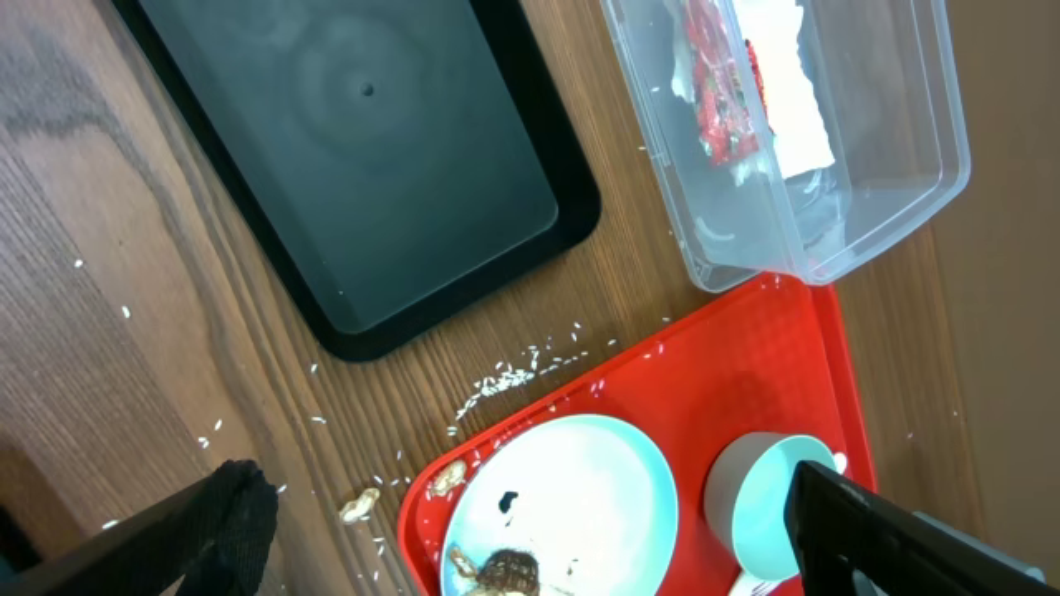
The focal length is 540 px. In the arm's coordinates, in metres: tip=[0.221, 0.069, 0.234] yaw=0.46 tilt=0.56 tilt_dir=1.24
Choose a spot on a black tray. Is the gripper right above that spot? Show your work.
Black tray: pixel (399, 158)
Going straight down, the gripper lands at: (357, 325)
Error right in the image ≈ 0.025 m
Error up in the image ≈ 0.100 m
Image right, in the arm's axes = (cos(yaw), sin(yaw)) = (cos(0.46), sin(0.46)) = (0.896, 0.444)
Image up, in the arm's axes = (-sin(yaw), cos(yaw)) = (-0.444, 0.896)
Move = error right * image right + error up * image up = 0.025 * (0.896, 0.444) + 0.100 * (-0.444, 0.896) = (-0.022, 0.101) m
Goal = tip + move = (0.221, 0.069) + (-0.022, 0.101) = (0.199, 0.170) m
Distance to move = sqrt((-0.022)^2 + 0.101^2) = 0.103 m
Lined up (within 0.02 m)? 0.103 >= 0.02, so no
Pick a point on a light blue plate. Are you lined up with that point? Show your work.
Light blue plate: pixel (590, 519)
Going straight down, the gripper lands at: (357, 325)
Error right in the image ≈ 0.159 m
Error up in the image ≈ -0.149 m
Image right, in the arm's axes = (cos(yaw), sin(yaw)) = (cos(0.46), sin(0.46)) = (0.896, 0.444)
Image up, in the arm's axes = (-sin(yaw), cos(yaw)) = (-0.444, 0.896)
Move = error right * image right + error up * image up = 0.159 * (0.896, 0.444) + (-0.149) * (-0.444, 0.896) = (0.209, -0.063) m
Goal = tip + move = (0.221, 0.069) + (0.209, -0.063) = (0.430, 0.006) m
Distance to move = sqrt(0.209^2 + (-0.063)^2) = 0.218 m
Lined up (within 0.02 m)? 0.218 >= 0.02, so no
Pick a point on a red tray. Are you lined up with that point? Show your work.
Red tray: pixel (741, 371)
Going straight down, the gripper lands at: (357, 325)
Error right in the image ≈ 0.306 m
Error up in the image ≈ -0.052 m
Image right, in the arm's axes = (cos(yaw), sin(yaw)) = (cos(0.46), sin(0.46)) = (0.896, 0.444)
Image up, in the arm's axes = (-sin(yaw), cos(yaw)) = (-0.444, 0.896)
Move = error right * image right + error up * image up = 0.306 * (0.896, 0.444) + (-0.052) * (-0.444, 0.896) = (0.297, 0.089) m
Goal = tip + move = (0.221, 0.069) + (0.297, 0.089) = (0.518, 0.158) m
Distance to move = sqrt(0.297^2 + 0.089^2) = 0.310 m
Lined up (within 0.02 m)? 0.310 >= 0.02, so no
